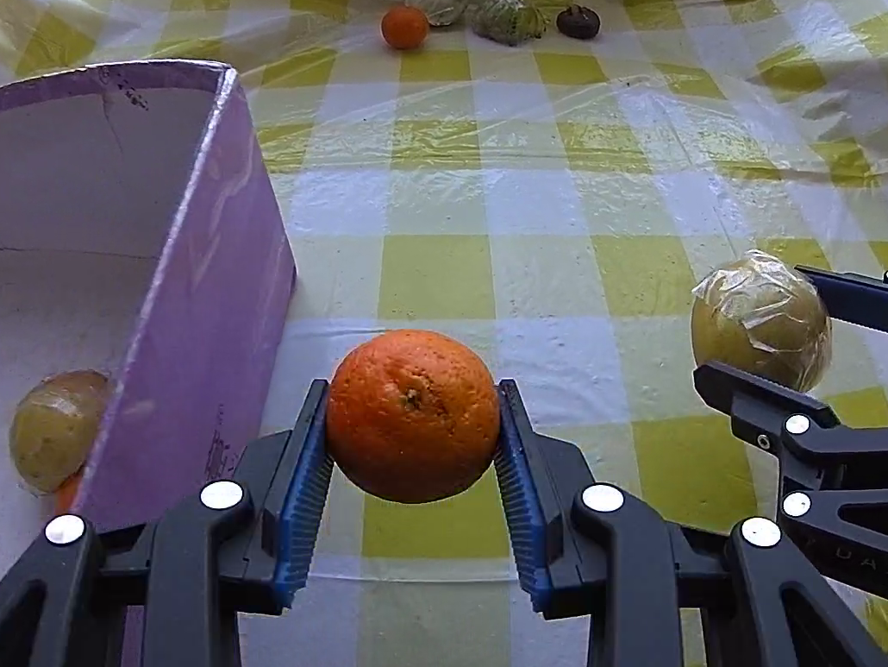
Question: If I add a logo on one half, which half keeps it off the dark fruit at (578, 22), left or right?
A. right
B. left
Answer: B. left

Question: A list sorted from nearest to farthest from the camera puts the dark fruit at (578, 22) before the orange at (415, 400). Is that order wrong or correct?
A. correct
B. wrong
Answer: B. wrong

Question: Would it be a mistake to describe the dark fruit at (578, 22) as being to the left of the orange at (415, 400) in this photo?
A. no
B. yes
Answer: B. yes

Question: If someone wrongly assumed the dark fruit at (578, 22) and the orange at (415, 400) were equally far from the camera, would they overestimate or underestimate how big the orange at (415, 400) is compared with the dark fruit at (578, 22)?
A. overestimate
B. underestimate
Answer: A. overestimate

